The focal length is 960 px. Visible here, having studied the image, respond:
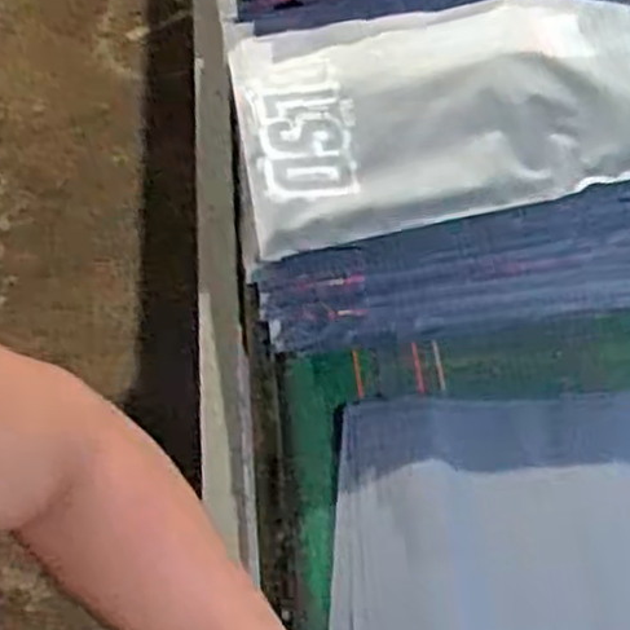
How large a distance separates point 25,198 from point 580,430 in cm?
156.7

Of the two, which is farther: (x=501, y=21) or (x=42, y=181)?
(x=42, y=181)

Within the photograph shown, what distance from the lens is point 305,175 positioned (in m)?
0.69

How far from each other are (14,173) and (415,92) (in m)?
1.52

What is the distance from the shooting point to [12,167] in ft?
6.72

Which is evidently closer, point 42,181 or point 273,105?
point 273,105

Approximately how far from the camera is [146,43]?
7.370ft

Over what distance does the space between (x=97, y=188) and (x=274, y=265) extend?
1.48 metres

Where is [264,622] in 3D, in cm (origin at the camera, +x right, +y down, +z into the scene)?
(-2.7, 16.5, 52.5)

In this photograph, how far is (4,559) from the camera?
1538 millimetres

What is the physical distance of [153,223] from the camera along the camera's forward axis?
2.03m

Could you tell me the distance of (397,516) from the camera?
0.66 m

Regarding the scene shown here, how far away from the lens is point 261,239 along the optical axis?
663 mm

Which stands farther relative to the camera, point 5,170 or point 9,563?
point 5,170

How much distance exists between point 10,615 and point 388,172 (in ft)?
3.71

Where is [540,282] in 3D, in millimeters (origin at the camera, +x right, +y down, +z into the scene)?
(166, -24, 708)

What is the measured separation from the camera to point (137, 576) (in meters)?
0.51

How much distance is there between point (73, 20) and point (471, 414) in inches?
76.35

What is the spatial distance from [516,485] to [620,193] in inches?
8.44

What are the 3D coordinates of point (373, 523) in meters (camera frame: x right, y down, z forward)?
(0.040, 0.141, 0.662)

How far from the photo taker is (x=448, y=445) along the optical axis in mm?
681

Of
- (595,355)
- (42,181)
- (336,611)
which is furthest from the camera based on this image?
(42,181)

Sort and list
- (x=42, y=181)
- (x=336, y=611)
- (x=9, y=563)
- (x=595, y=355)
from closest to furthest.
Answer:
(x=336, y=611) < (x=595, y=355) < (x=9, y=563) < (x=42, y=181)
